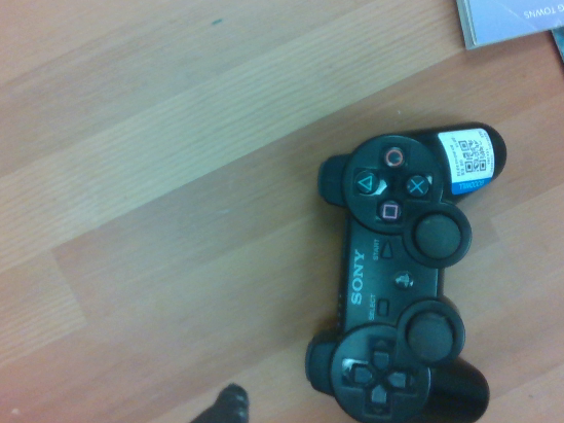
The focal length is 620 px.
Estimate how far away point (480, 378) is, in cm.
28.9
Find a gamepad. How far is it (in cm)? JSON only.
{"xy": [390, 365], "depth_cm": 27.1}
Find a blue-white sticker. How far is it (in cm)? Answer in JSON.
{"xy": [468, 148], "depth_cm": 27.8}
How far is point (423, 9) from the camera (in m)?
0.319
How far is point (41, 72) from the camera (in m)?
0.313
